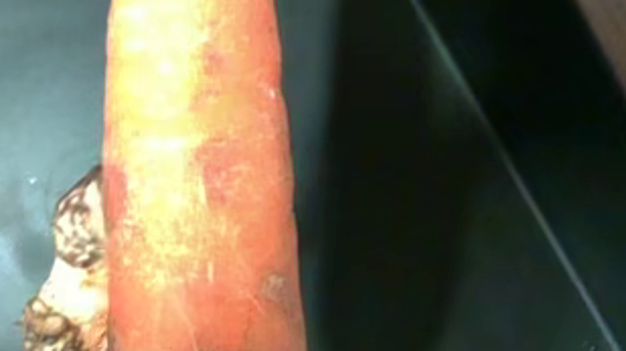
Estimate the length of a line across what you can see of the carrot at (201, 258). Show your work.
Actual size ≈ 2.4 cm
Edges: (108, 263), (296, 254)
Apparent size = sqrt((296 - 108)^2 + (263 - 254)^2) = 188 px
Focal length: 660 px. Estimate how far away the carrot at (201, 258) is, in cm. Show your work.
Distance = focal length * actual size / apparent size = 660 * 2.4 / 188 = 8.4 cm
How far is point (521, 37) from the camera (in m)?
0.127
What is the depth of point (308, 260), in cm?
15.9
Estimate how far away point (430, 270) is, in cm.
15.9
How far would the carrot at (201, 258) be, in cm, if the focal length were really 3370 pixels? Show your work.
Distance = focal length * actual size / apparent size = 3370 * 2.4 / 188 = 43.0 cm
